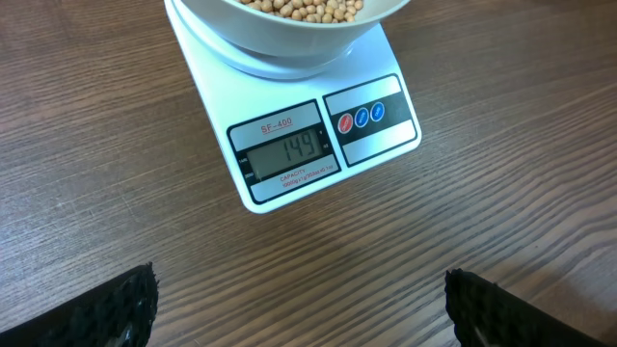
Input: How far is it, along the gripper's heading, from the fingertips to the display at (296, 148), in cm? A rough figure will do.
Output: 13 centimeters.
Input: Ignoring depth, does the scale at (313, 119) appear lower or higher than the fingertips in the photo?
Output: Higher.
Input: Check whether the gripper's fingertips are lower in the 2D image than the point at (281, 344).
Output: No.
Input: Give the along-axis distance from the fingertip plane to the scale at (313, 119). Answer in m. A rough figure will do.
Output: 0.15 meters.
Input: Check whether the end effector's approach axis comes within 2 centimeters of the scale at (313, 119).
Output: Yes.
